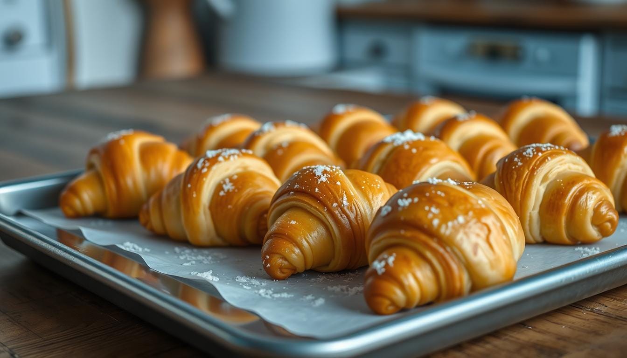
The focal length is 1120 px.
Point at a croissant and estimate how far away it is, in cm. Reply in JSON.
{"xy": [440, 244], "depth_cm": 62.3}
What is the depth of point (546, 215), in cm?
75.0
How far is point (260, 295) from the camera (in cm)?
67.2
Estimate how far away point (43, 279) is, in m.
0.752
